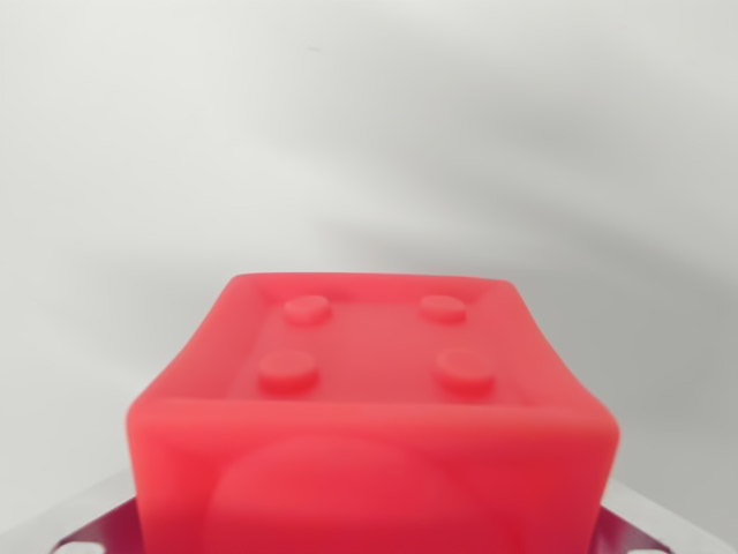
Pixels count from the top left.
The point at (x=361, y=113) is zero inches above the table.
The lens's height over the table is seven inches.
